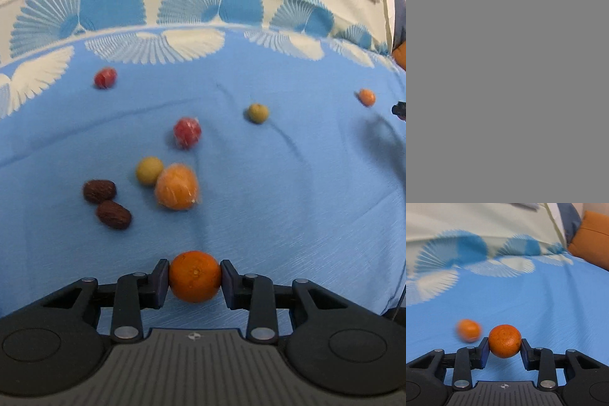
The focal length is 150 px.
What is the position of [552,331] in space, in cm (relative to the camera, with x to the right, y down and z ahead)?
(7.8, 4.7, 24.0)

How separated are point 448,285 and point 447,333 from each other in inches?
6.54

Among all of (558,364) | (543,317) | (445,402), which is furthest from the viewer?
(543,317)

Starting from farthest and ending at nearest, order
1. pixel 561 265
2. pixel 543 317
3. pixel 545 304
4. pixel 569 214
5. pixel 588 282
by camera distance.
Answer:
pixel 569 214 > pixel 561 265 > pixel 588 282 > pixel 545 304 > pixel 543 317

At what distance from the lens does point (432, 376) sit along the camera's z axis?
5.7 centimetres

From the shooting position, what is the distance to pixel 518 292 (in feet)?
1.130

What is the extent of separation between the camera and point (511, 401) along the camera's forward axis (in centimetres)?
4.6

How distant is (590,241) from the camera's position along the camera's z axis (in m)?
0.707

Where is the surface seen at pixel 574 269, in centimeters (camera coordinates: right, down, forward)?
(27.5, -14.1, 54.3)

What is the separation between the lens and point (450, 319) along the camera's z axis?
0.242 m

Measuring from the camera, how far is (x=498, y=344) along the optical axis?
0.397 ft

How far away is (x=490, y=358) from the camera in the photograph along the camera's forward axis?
0.610 feet

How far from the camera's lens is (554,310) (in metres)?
0.295

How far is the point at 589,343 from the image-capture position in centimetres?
22.3

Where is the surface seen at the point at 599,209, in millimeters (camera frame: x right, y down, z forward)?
(1408, -1455, 1556)

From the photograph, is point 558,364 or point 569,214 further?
point 569,214

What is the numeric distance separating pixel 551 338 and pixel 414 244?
0.443 metres

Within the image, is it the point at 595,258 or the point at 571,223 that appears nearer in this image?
the point at 595,258

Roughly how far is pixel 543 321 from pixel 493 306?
0.100 meters

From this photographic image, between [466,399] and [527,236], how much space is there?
653 mm

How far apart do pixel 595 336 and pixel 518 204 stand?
0.588 m

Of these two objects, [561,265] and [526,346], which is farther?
[561,265]

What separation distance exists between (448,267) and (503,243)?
234 millimetres
